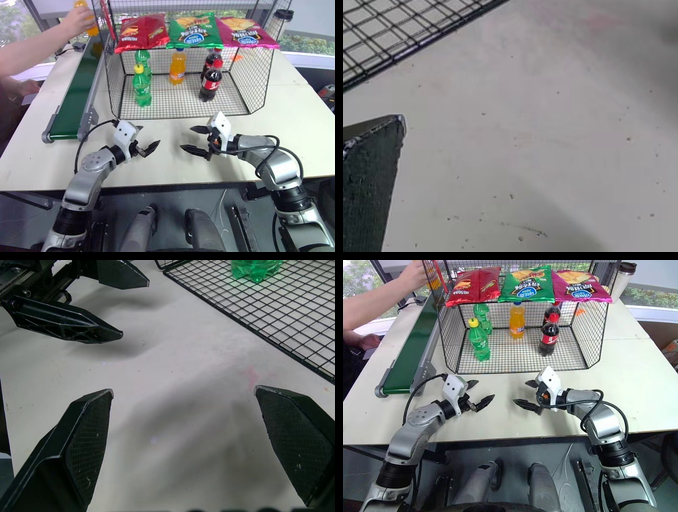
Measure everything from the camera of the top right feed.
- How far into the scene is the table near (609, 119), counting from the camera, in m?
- 0.162 m
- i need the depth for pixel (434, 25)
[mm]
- 202 mm
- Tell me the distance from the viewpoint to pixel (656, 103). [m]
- 0.167 m
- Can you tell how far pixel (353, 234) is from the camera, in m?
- 0.076 m
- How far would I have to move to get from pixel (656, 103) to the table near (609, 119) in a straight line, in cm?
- 2.0 cm
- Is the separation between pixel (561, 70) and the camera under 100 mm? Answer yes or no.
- No
